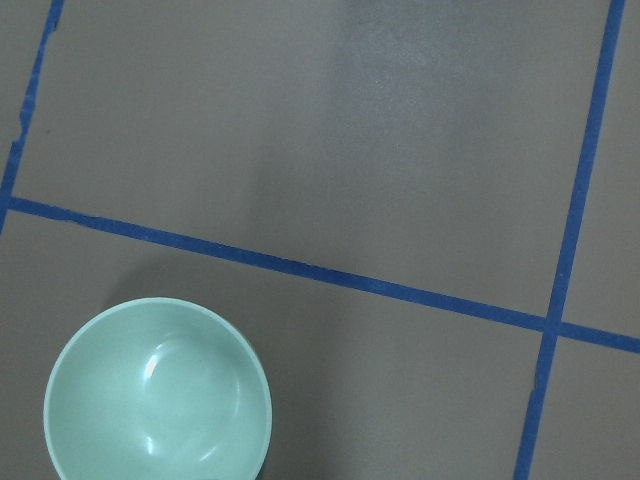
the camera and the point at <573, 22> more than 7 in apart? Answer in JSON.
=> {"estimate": true}
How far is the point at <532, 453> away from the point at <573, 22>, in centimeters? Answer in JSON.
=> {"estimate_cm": 29.8}
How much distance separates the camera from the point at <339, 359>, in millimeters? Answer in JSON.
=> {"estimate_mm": 316}
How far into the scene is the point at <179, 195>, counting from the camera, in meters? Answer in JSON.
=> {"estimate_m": 0.328}
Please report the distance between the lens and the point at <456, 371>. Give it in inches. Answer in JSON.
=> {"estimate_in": 12.3}
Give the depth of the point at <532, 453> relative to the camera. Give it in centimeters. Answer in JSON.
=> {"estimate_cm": 30.7}
